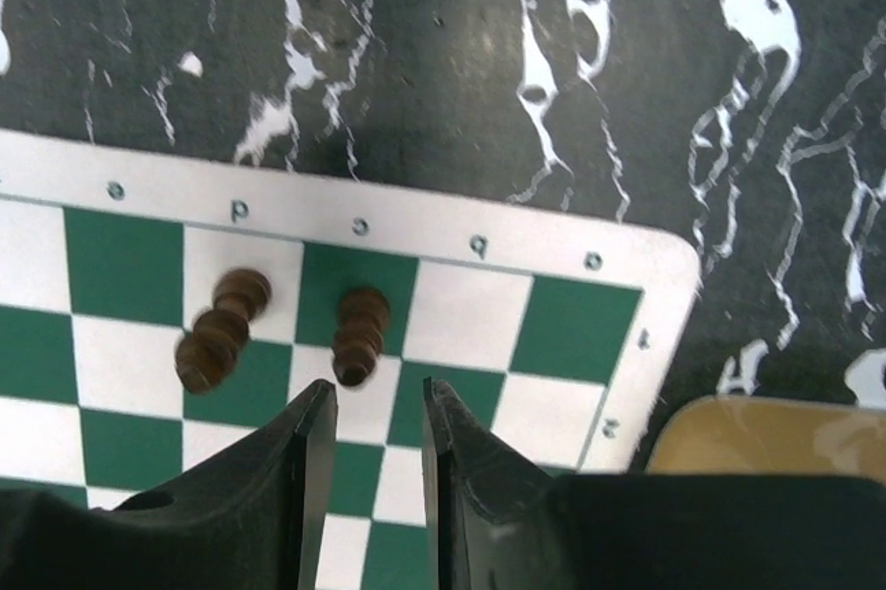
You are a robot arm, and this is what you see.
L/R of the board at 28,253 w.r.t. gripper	Left.
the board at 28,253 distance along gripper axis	6 centimeters.
